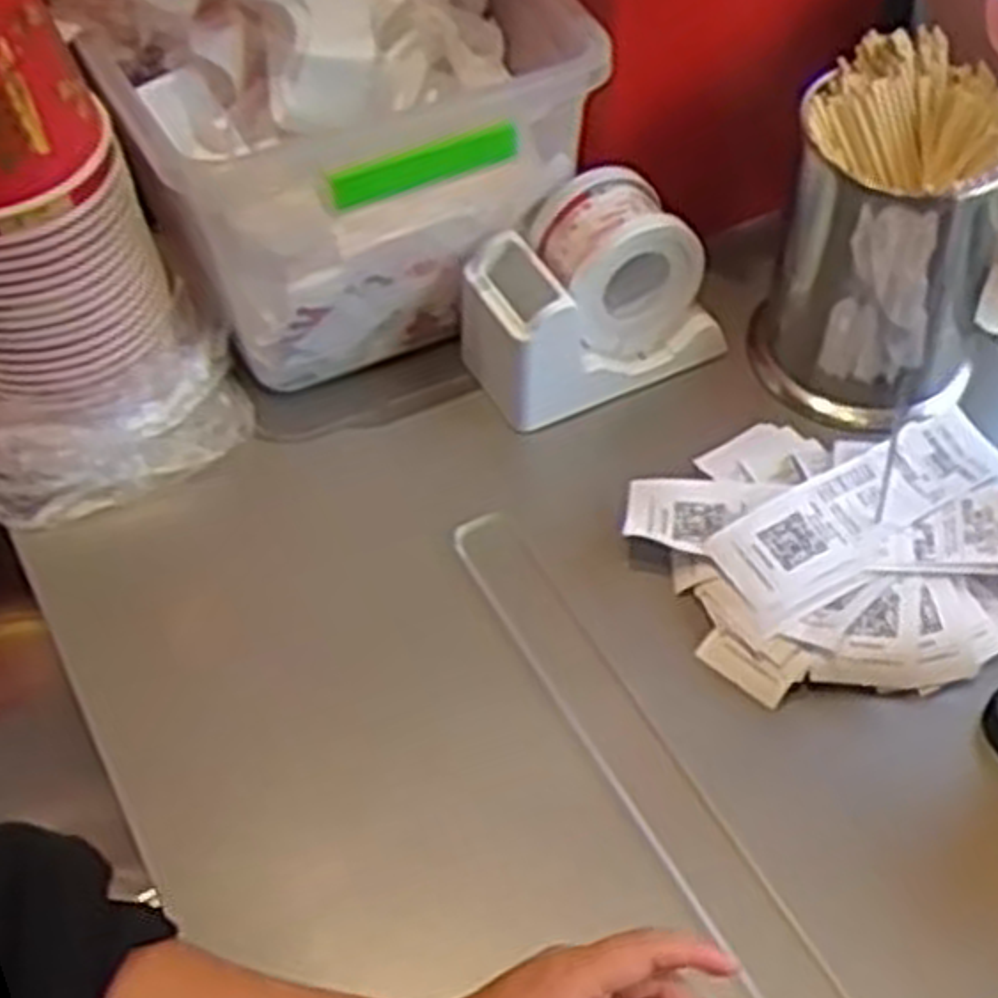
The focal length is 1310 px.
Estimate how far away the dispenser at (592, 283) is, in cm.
80.3
